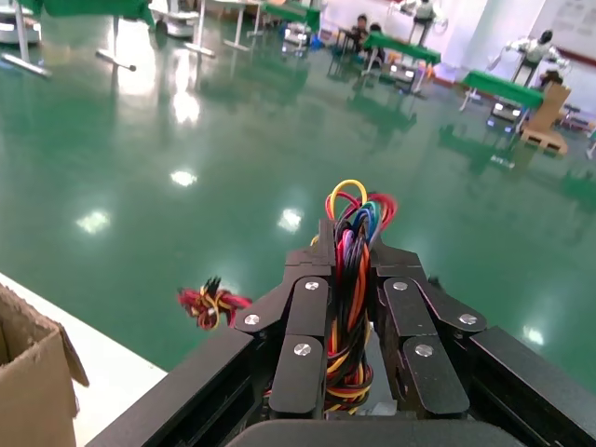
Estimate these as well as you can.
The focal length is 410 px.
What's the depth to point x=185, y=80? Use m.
3.49m
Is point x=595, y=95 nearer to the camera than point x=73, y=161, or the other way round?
point x=73, y=161
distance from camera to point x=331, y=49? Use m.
5.49m
